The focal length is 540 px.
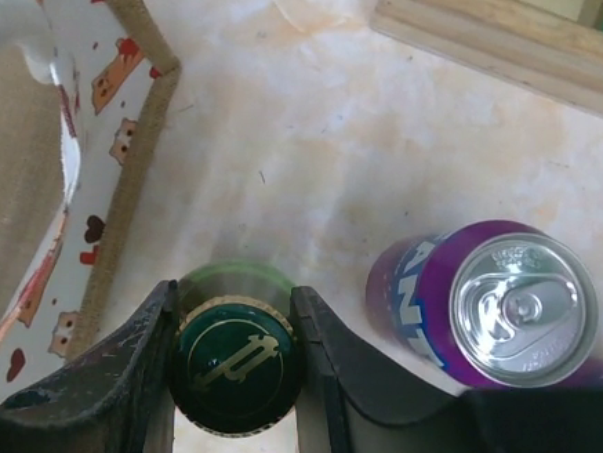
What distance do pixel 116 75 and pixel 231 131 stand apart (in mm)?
76

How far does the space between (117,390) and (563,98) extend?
1.033 feet

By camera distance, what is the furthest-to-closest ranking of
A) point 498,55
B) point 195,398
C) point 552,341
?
1. point 498,55
2. point 552,341
3. point 195,398

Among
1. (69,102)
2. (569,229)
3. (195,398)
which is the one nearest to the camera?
(195,398)

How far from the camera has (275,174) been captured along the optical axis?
306 mm

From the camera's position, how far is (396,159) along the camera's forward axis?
1.028 ft

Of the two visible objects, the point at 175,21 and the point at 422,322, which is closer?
the point at 422,322

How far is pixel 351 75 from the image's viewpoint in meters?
0.32

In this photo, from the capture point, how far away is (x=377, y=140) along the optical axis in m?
0.31

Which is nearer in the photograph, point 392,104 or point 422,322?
point 422,322

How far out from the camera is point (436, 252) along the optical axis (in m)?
0.21

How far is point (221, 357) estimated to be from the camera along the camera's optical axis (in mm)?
93

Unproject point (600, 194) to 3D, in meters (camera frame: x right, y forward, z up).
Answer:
(0.172, 0.324, 0.019)

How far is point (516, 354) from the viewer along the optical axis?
0.20 meters

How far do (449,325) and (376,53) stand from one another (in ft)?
0.60

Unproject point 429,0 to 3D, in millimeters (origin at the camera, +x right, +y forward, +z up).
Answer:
(63, 271, 111)

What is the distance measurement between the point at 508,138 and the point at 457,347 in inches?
6.69

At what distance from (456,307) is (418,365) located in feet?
0.40

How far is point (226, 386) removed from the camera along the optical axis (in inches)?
3.19

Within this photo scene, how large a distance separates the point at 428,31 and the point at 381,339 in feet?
0.56

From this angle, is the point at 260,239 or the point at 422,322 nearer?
the point at 422,322

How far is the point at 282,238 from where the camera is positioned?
30.3 centimetres

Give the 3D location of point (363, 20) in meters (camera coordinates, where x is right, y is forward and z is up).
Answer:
(0.036, 0.319, 0.121)
